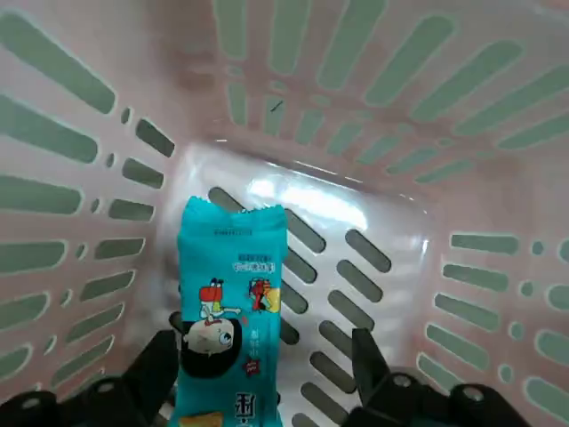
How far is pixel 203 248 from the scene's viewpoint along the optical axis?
0.536ft

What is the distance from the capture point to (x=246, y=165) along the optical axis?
7.74 inches

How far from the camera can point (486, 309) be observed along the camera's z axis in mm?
148

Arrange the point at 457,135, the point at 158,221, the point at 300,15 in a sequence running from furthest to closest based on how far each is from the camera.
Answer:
the point at 158,221 > the point at 457,135 > the point at 300,15

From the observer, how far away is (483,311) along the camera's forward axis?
150 millimetres

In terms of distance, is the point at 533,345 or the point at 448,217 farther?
the point at 448,217

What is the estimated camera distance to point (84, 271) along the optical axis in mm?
125

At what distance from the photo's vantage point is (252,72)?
12.1cm

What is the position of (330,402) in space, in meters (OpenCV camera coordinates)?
(0.026, 0.108, 0.197)

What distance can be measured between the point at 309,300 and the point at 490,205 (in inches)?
4.11

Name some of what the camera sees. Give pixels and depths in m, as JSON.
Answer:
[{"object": "small teal packet", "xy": [230, 310], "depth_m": 0.161}]

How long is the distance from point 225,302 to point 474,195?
0.418ft

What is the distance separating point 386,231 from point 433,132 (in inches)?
3.43

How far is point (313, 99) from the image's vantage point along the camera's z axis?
12.9cm

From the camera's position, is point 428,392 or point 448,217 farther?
point 448,217

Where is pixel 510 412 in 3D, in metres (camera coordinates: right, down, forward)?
(0.056, 0.049, 0.085)

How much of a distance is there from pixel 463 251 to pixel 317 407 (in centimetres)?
11.9

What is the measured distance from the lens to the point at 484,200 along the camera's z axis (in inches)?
6.20
